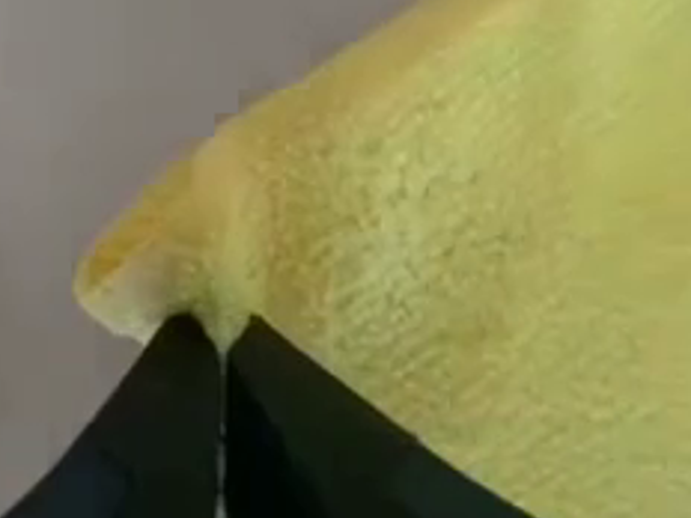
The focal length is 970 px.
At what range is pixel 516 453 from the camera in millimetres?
133

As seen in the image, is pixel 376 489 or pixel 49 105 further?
pixel 49 105

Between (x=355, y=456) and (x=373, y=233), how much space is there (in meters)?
0.059

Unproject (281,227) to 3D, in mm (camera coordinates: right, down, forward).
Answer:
(-9, -4, 126)

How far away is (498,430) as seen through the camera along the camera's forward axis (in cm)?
13.3

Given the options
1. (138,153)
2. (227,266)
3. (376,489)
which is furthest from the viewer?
(138,153)

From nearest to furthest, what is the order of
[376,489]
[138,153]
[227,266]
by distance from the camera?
[376,489] → [227,266] → [138,153]

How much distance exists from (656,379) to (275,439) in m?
0.071

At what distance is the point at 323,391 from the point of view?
8.5 cm

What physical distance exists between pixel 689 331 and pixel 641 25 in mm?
39

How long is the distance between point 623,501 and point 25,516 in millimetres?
92

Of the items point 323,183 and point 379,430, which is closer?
point 379,430

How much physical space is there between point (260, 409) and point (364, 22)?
0.076 metres

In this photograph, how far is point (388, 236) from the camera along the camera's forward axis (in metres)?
0.130

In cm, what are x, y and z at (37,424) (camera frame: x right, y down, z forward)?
(-4.9, 2.7, 15.0)

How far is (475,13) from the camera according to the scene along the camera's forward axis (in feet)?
0.436

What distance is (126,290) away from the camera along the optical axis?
11.8 cm

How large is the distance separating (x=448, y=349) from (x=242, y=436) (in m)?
0.050

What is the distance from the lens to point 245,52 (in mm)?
145

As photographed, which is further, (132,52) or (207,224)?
(132,52)

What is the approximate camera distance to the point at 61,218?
5.90 inches

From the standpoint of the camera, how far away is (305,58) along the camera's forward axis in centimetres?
14.3

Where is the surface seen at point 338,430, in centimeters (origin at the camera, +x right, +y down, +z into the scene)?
(-0.1, 1.3, 7.8)
